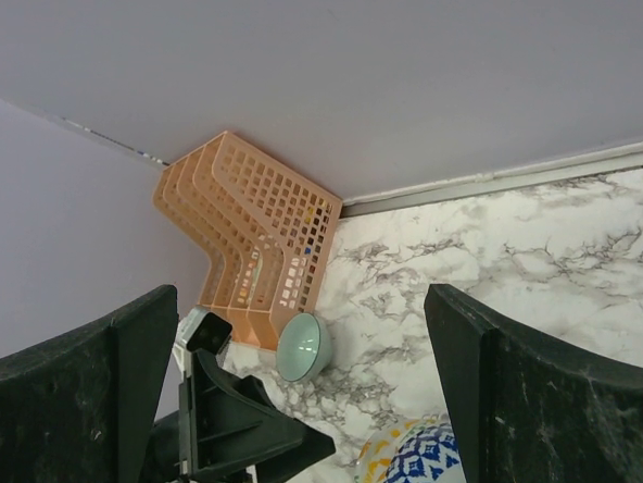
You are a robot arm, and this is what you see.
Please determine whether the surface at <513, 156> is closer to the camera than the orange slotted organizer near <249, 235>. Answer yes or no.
yes
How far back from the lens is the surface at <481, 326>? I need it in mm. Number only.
100
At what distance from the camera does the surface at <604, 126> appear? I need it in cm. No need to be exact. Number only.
47
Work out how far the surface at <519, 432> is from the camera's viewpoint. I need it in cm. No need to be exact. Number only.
8
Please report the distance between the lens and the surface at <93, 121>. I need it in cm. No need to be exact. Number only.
84
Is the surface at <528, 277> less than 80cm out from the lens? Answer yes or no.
yes
